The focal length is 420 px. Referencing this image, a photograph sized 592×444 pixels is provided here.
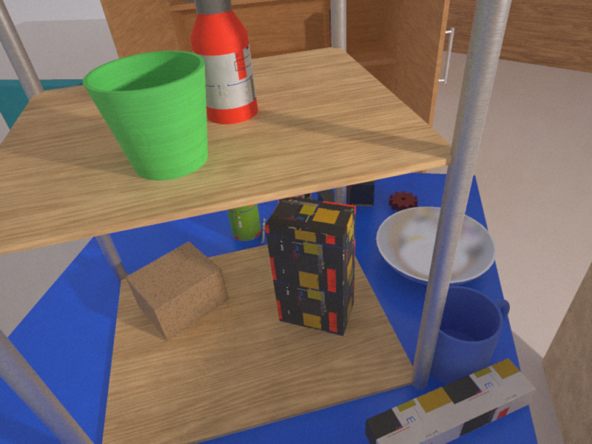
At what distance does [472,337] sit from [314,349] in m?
0.209

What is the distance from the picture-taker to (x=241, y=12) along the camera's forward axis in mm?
1743

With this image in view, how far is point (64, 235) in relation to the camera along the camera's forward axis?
0.284 m

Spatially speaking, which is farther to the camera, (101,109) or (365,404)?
(365,404)

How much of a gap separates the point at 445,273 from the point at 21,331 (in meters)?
0.609

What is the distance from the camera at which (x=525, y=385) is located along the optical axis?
0.474m

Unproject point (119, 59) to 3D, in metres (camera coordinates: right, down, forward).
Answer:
(-0.136, -0.126, 0.328)

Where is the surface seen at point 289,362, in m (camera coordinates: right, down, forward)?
(-0.008, 0.183, 0.551)

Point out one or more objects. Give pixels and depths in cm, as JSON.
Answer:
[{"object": "box", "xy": [453, 408], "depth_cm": 46.0}, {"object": "mug", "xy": [467, 325], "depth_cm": 55.7}, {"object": "cup", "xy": [155, 114], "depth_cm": 28.6}, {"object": "bowl", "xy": [416, 245], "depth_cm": 70.9}]

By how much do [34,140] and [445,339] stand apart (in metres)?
0.470

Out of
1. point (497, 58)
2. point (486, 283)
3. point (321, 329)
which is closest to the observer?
point (497, 58)

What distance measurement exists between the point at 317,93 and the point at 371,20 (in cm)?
157.5

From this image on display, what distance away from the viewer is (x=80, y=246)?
1.759 metres

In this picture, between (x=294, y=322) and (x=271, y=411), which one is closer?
(x=271, y=411)

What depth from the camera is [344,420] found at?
49.3cm

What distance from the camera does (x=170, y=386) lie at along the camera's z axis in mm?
537

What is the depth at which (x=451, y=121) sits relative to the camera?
2.381 metres

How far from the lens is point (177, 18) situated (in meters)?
1.597
